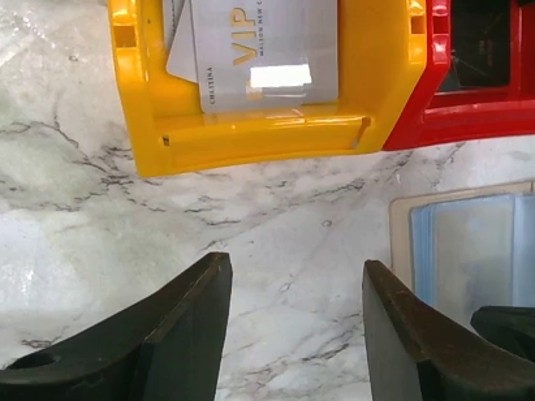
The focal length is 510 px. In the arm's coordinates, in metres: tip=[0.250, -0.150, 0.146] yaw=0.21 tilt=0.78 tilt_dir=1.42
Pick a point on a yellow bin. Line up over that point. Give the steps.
Yellow bin: pixel (175, 139)
Going straight down, the gripper lands at: (219, 205)
Offset right in the image ≈ -0.025 m
Offset up in the image ≈ 0.036 m
Image right, in the arm's axes = (cos(yaw), sin(yaw)) = (cos(0.21), sin(0.21)) = (0.978, 0.208)
Image up, in the arm's axes = (-sin(yaw), cos(yaw)) = (-0.208, 0.978)
Move = offset right * image right + offset up * image up = -0.025 * (0.978, 0.208) + 0.036 * (-0.208, 0.978) = (-0.032, 0.030) m
Goal = tip + move = (0.250, -0.150) + (-0.032, 0.030) = (0.218, -0.120) m
Length of the move = sqrt((-0.032)^2 + 0.030^2) = 0.044 m
Lined up before moving (within 0.02 m)? 0.044 >= 0.02, so no
